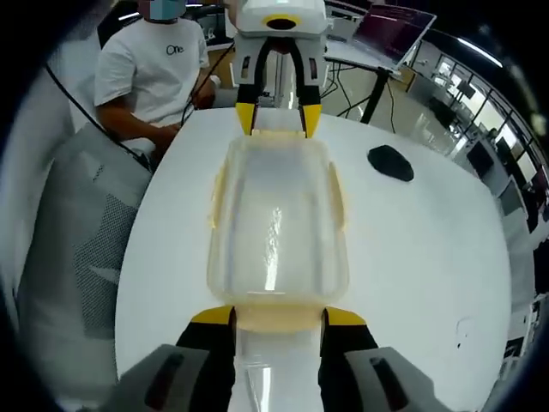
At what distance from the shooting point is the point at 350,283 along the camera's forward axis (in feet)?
0.656

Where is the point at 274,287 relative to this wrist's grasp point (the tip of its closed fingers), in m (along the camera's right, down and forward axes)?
(-0.012, 0.007, 0.032)

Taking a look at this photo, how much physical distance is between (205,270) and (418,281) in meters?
0.303

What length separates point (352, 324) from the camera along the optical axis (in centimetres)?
7.8

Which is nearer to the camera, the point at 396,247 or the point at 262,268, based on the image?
the point at 262,268

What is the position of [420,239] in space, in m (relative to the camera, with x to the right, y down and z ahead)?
(0.244, 0.033, 0.231)

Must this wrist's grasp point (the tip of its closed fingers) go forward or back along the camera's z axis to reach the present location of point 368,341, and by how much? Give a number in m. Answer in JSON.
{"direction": "back", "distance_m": 0.066}

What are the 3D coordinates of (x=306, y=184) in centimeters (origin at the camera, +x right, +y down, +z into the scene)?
(3.8, -4.3, 21.7)

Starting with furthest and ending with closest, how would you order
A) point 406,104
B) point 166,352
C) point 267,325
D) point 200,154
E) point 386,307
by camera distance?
point 406,104, point 200,154, point 386,307, point 267,325, point 166,352

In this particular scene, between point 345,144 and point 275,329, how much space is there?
0.325 meters

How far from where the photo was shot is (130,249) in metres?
0.201

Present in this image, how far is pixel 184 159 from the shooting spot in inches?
10.78

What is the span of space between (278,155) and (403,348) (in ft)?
1.071

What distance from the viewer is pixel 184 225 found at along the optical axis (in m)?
0.223

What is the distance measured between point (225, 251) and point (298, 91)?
186mm

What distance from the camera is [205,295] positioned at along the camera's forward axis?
0.613ft

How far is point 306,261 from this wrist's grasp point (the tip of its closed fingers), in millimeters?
53

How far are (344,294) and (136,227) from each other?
12.01 inches

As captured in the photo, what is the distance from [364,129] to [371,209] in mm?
223

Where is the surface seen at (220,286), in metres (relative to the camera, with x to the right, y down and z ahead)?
(-0.052, 0.064, 0.160)

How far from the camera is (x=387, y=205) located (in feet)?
0.832

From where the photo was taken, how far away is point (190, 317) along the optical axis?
17.4 centimetres

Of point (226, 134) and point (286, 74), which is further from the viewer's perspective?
point (286, 74)

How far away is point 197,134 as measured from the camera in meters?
0.304

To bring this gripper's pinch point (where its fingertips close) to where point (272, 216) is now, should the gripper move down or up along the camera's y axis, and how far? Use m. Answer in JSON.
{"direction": "up", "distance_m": 0.058}

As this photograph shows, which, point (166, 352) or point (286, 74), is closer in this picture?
point (166, 352)

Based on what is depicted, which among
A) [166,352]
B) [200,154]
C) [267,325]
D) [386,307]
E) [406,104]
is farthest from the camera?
[406,104]
